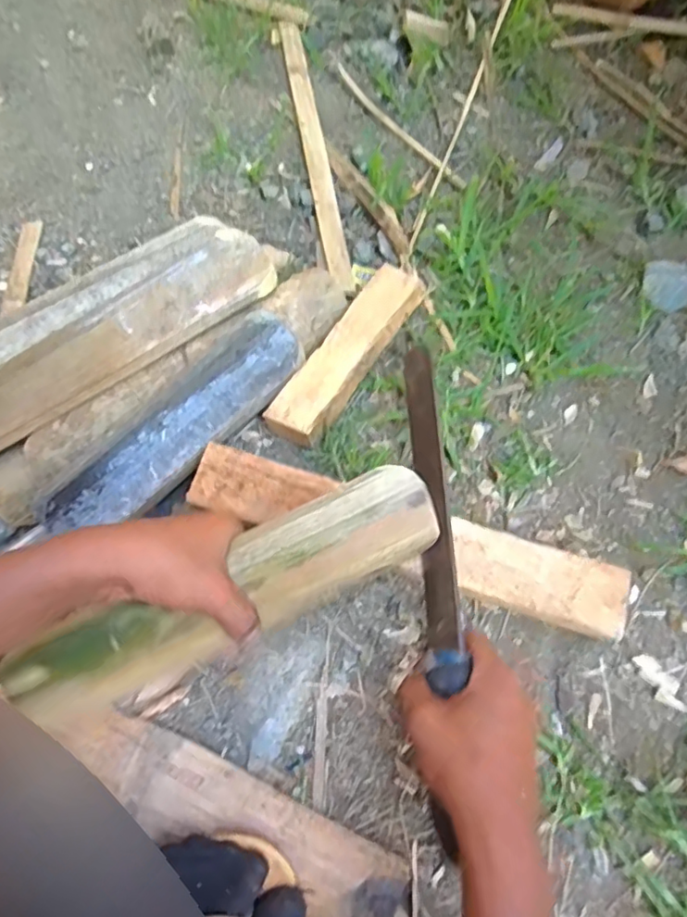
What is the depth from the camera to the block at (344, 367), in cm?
51.7
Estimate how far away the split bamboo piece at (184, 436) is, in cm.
48.6
